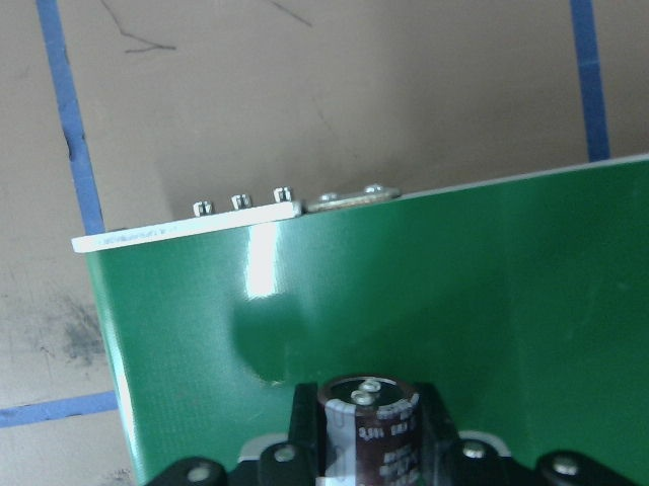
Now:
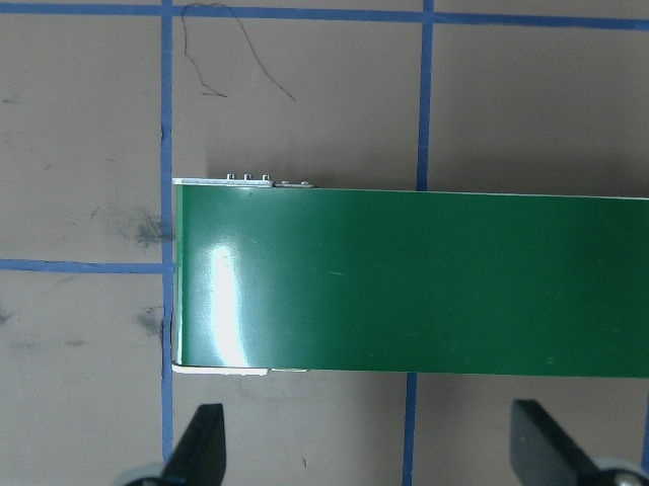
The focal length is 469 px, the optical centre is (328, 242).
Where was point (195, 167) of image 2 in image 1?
[143, 200]
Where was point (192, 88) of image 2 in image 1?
[105, 46]
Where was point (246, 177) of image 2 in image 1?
[238, 203]
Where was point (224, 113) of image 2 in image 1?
[177, 82]
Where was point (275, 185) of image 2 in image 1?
[304, 210]
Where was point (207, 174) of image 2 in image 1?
[168, 210]
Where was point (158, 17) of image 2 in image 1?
out of view
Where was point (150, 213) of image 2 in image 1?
[81, 300]
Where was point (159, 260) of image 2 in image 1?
hidden
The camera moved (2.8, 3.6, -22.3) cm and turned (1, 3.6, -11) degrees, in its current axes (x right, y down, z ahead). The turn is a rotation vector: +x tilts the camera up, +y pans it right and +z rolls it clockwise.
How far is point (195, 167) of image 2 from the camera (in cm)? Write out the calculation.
In image 1: (143, 200)
Lens distortion: small
Without the rotation = (143, 200) rotated by (-1, -3.6, 11) degrees = (120, 169)
Shift in x = 120 − 195 = -75 px
Pixels from centre = 120 − 328 = -208 px
Depth = (focal length × move right − pixels from centre × move ahead) / shift = (469 × 2.8 − (-208) × (-22.3)) / (-75) = (1313.2 − 4638.4) / (-75) = -3325.2 / (-75) = 44.3 cm
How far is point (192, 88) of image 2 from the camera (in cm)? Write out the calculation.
In image 1: (105, 46)
Lens distortion: small
Without the rotation = (105, 46) rotated by (-1, -3.6, 11) degrees = (112, 7)
Shift in y = 7 − 88 = -81 px
Pixels from centre = 7 − 242 = -235 px
Depth = (focal length × move down − pixels from centre × move ahead) / shift = (469 × 3.6 − (-235) × (-22.3)) / (-81) = (1688.4 − 5240.5) / (-81) = -3552.1 / (-81) = 43.9 cm
